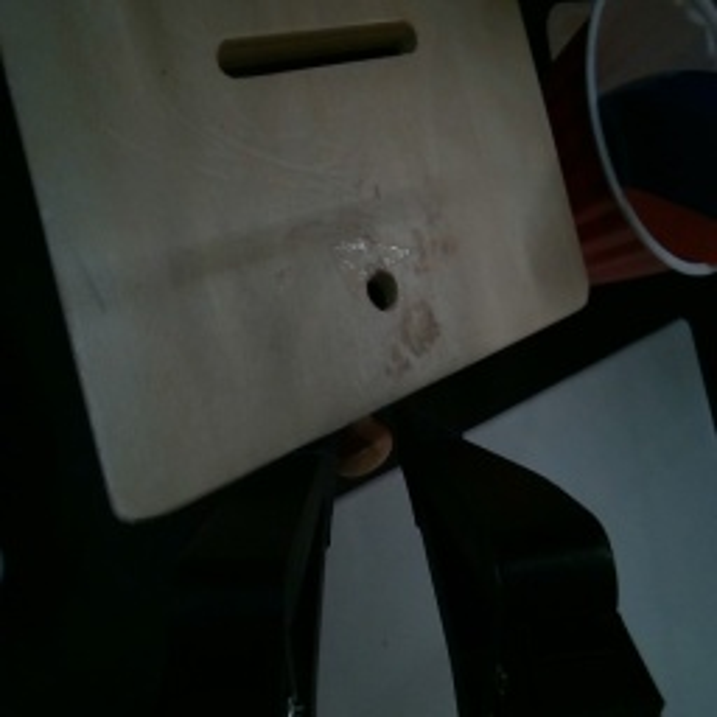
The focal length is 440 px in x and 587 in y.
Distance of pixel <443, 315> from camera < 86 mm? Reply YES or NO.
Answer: NO
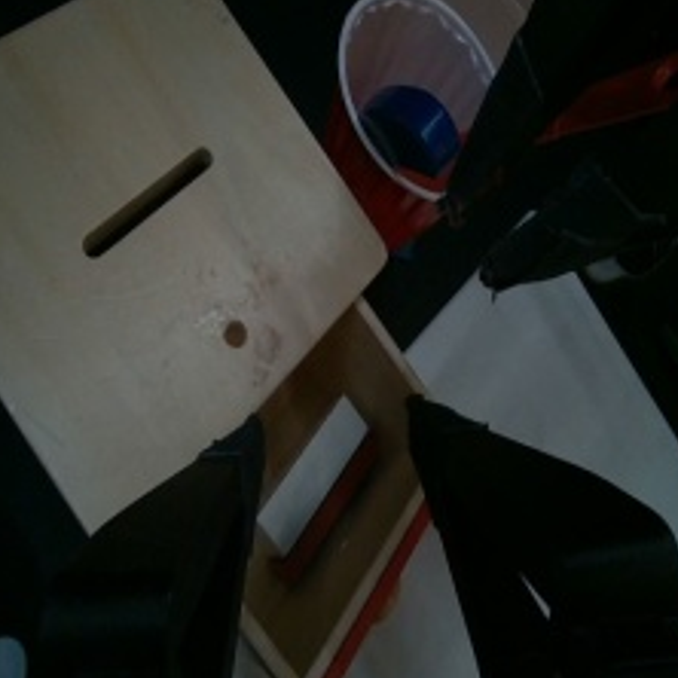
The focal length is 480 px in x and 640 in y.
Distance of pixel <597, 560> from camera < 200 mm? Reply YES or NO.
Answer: YES
